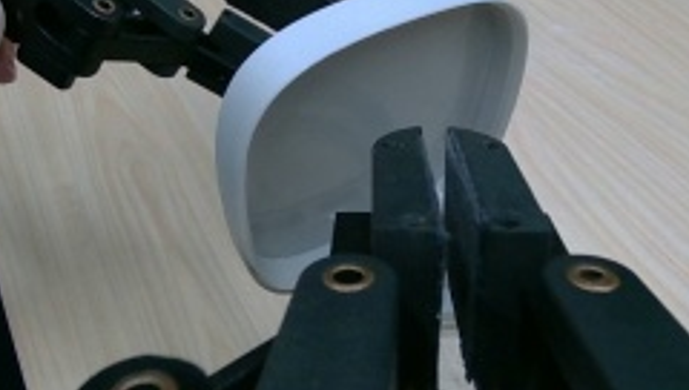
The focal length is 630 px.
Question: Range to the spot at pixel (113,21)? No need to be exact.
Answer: About 14 centimeters.

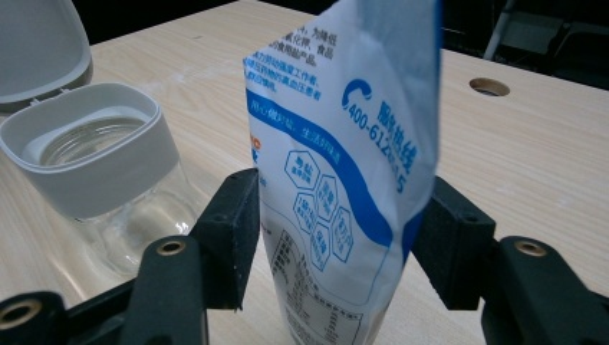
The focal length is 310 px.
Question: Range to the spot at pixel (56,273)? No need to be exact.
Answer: About 22 centimeters.

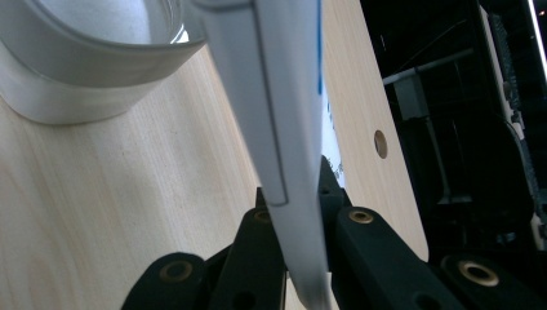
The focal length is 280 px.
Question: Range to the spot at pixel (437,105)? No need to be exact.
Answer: About 147 centimeters.

